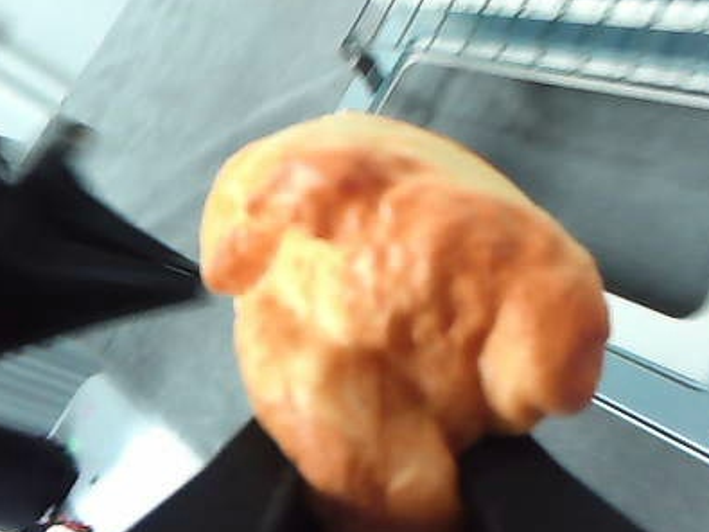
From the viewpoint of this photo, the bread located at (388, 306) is 83 millimetres away.
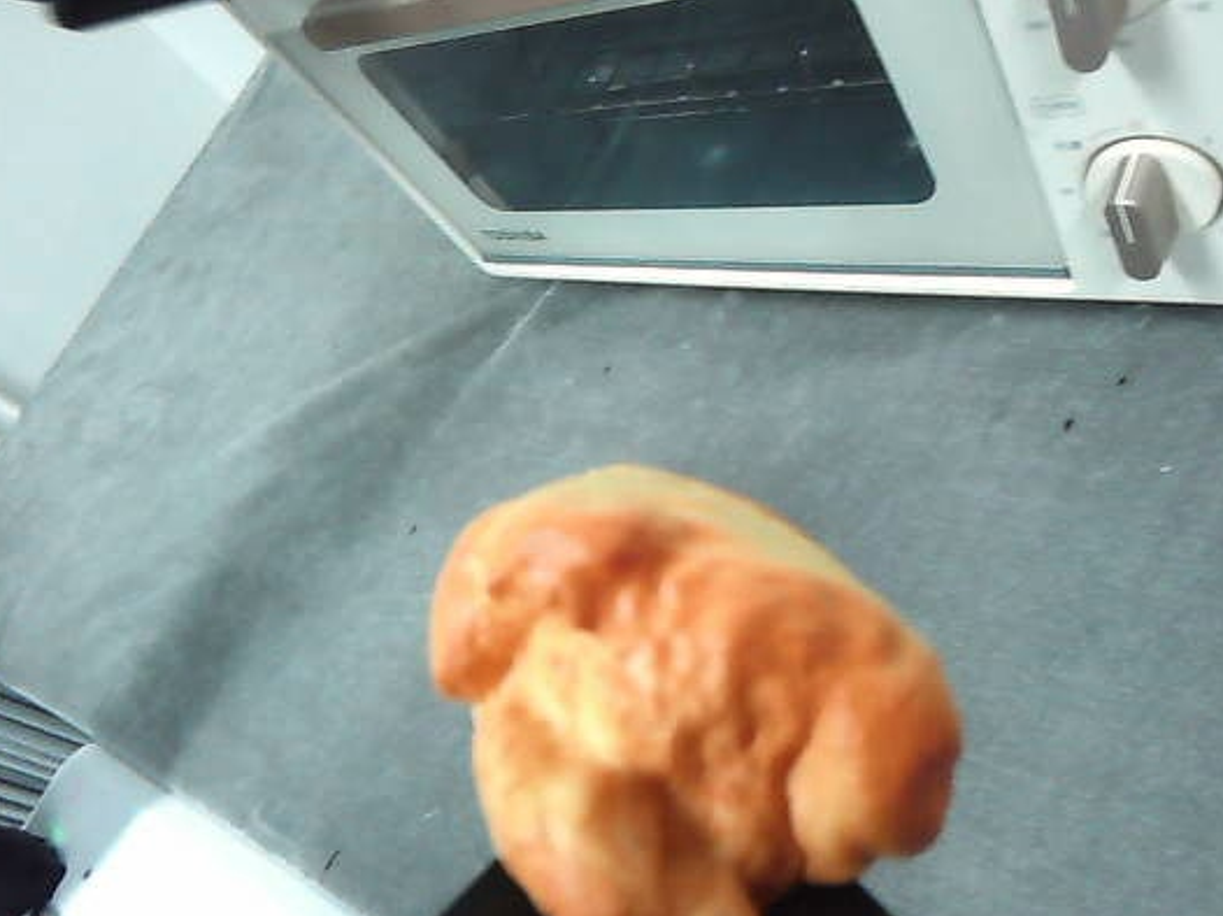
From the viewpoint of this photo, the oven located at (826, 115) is 336 millimetres away.
